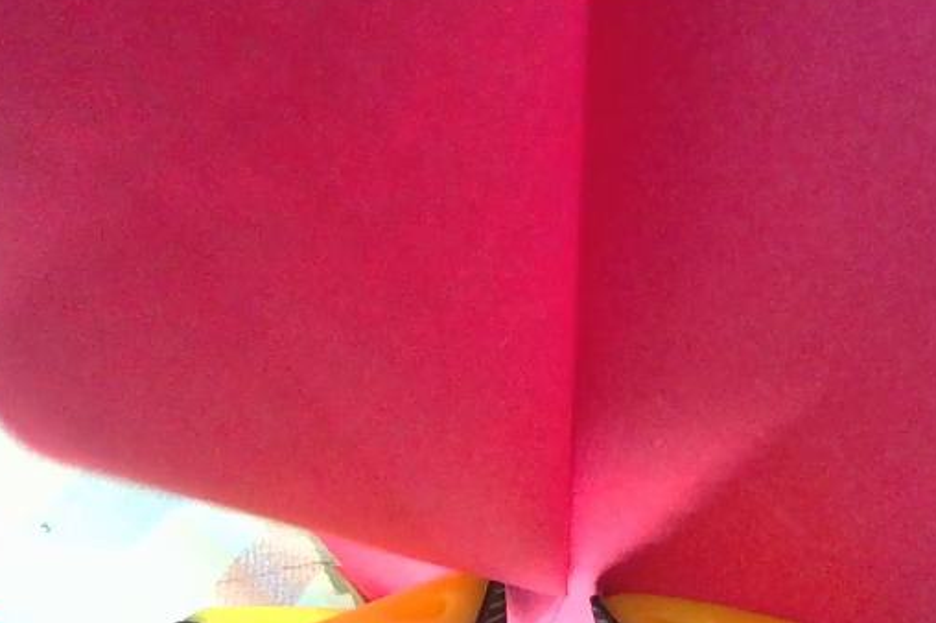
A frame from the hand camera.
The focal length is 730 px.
jaws-to-paper @ (583, 201) translation: Right 1 mm / up 56 mm / back 9 mm.
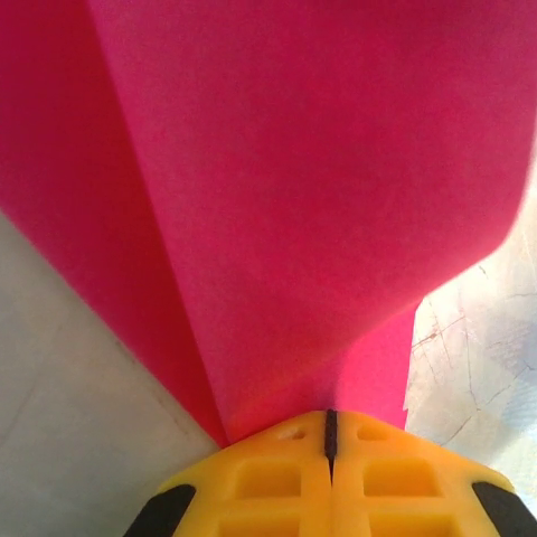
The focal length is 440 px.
jaws-to-folded paper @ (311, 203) translation: Left 3 mm / up 51 mm / forward 0 mm.
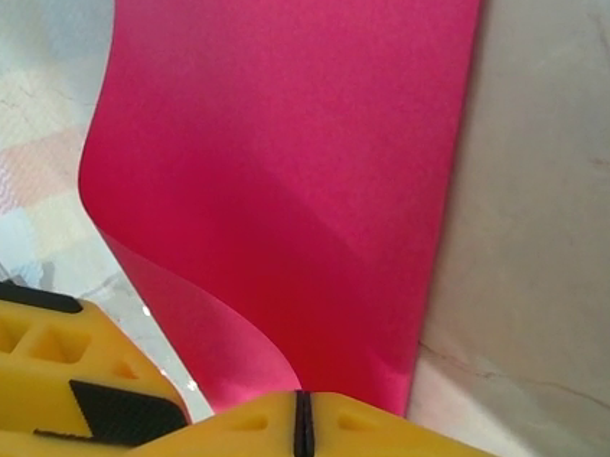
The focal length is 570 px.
jaws-to-paper @ (303, 77) translation: Left 0 mm / up 51 mm / forward 22 mm.
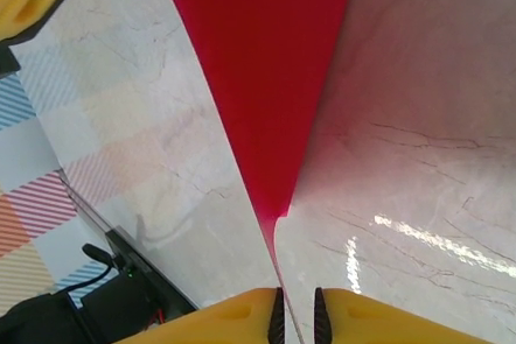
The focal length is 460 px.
jaws-to-sheet @ (263, 8) translation: Left 10 mm / up 47 mm / forward 70 mm.
